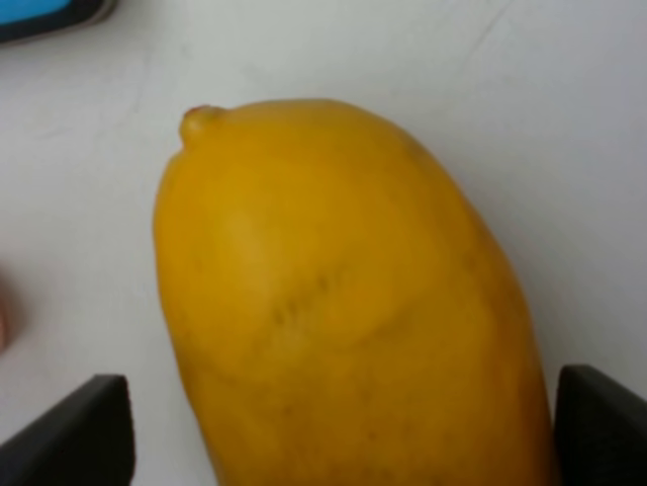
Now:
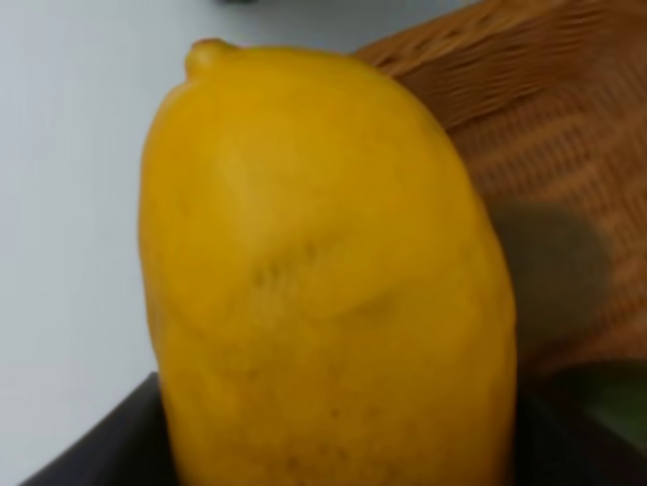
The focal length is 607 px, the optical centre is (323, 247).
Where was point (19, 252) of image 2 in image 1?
out of view
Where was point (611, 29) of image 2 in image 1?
out of view
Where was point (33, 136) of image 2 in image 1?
out of view
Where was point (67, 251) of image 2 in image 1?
out of view
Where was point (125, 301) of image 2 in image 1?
[517, 31]
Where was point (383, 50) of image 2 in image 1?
out of view
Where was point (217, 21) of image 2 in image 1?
out of view
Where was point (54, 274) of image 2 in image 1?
out of view
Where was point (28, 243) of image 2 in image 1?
out of view
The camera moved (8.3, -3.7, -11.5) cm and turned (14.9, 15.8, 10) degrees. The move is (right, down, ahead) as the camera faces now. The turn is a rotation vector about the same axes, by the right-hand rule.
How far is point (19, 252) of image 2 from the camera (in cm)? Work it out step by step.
Match in image 1: out of view, so can't triangulate
Depth: about 25.7 cm
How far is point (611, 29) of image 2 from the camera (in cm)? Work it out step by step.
Match in image 1: out of view, so can't triangulate
Depth: about 25.8 cm
